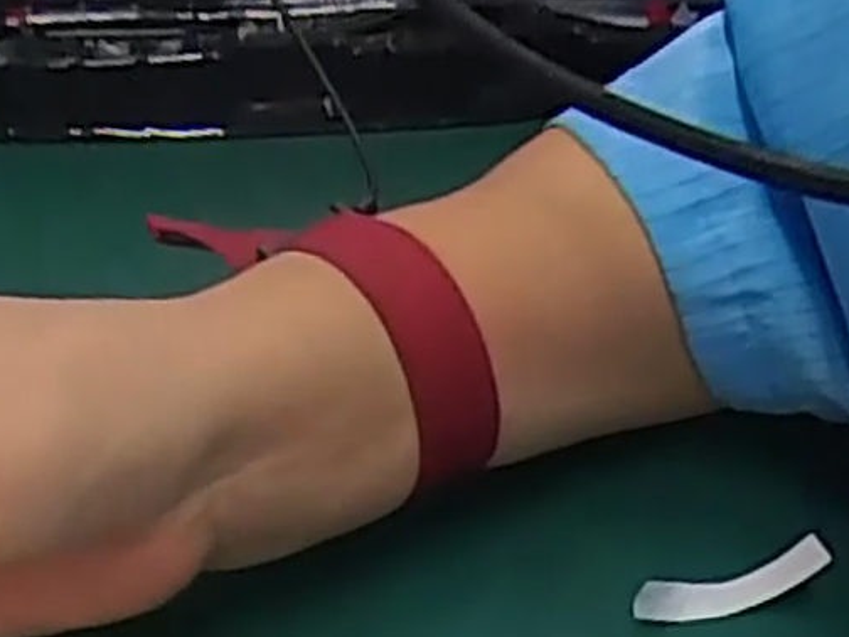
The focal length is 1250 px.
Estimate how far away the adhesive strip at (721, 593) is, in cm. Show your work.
Endpoints: (632, 615), (832, 557)
True size ≈ 4.3 cm
Size in the image = √((832 - 632)² + (615 - 557)²) = 208 px
Depth = focal length · true size / size in the image = 1250 · 4.3 / 208 = 25.8 cm
